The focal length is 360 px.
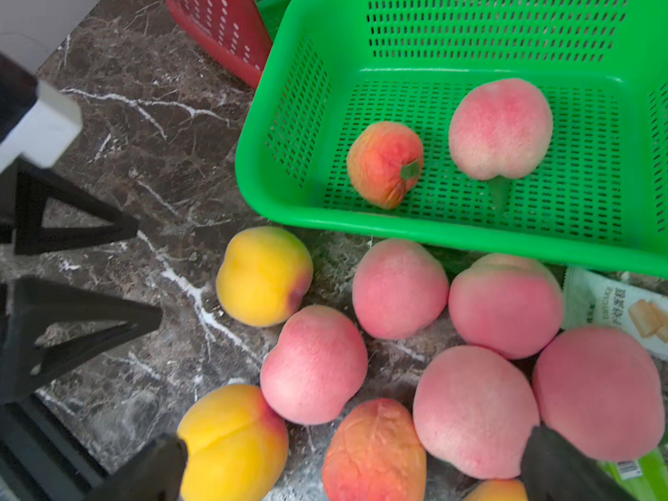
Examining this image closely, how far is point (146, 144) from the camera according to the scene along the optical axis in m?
0.47

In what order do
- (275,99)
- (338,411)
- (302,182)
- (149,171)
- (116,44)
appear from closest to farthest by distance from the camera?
(338,411), (275,99), (302,182), (149,171), (116,44)

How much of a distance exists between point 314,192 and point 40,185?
217 millimetres

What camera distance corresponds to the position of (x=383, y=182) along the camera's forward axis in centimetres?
30.4

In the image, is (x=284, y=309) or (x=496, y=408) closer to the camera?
(x=496, y=408)

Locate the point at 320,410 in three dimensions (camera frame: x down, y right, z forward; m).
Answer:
(0.107, -0.009, 0.257)

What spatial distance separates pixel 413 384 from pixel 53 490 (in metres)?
0.34

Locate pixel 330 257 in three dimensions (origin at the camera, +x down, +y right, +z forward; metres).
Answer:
(0.006, -0.002, 0.359)

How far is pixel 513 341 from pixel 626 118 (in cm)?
25.6

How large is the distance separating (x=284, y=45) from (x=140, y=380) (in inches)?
13.02

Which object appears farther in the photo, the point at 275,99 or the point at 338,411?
the point at 275,99

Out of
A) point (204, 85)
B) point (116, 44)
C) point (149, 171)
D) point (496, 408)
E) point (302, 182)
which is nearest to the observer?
point (496, 408)

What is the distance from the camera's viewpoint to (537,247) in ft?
0.71

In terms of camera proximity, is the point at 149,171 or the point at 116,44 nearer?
the point at 149,171

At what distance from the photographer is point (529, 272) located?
231 mm

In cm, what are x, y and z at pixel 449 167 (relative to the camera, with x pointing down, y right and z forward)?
(-7.9, 11.8, 35.2)

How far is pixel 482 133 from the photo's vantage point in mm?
283

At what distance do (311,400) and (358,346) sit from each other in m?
0.05

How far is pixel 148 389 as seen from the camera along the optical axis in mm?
359

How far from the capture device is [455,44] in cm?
37.4

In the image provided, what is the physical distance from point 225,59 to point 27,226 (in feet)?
0.95

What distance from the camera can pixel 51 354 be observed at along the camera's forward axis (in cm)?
21.2

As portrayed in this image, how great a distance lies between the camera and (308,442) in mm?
307
